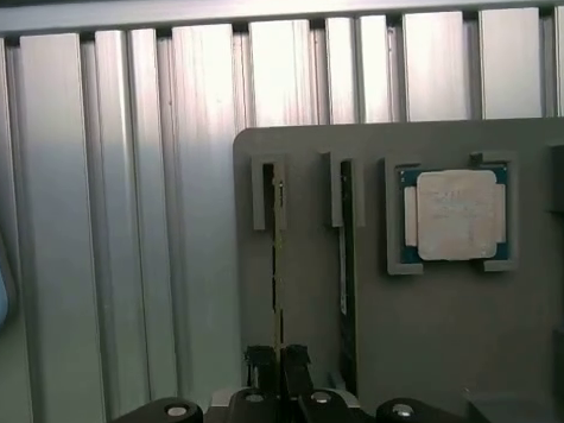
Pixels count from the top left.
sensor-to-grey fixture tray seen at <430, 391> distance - 24.6 cm
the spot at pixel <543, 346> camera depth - 24.9 cm
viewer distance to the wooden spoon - wooden spoon not found
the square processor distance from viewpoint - 22.9 cm
